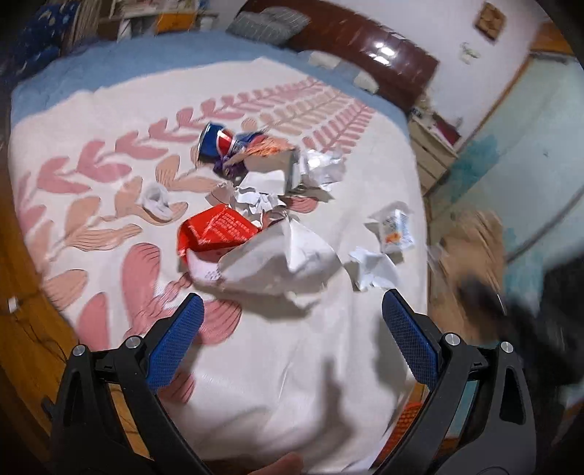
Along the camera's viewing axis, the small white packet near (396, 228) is 283 millimeters out.
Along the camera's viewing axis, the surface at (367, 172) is 460 millimeters out.
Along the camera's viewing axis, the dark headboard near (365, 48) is 1262 millimeters out.
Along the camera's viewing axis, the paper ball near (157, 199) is 219 millimeters out.
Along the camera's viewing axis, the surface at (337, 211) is 318 millimeters out.
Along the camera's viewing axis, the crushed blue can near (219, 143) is 286 millimeters out.
